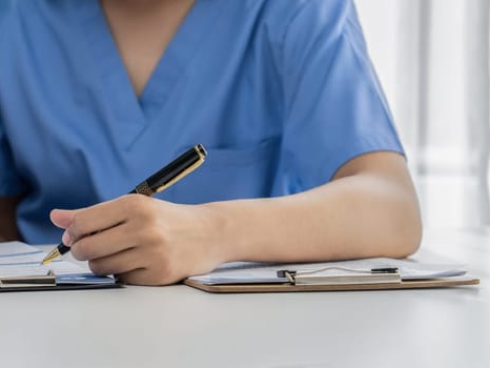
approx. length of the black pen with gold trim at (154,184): 0.15 m
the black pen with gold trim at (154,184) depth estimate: 1.22 m
